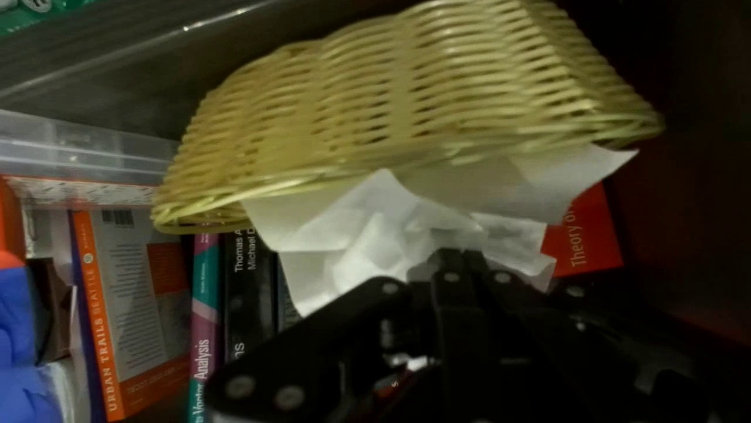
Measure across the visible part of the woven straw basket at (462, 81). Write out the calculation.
Actual size ≈ 17.1 cm
Edges: (179, 148), (602, 57)
Size in pixels = √((602 - 179)² + (148 - 57)²) = 433 px
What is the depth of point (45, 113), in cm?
20.1
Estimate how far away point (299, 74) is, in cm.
16.1
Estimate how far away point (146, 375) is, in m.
0.338
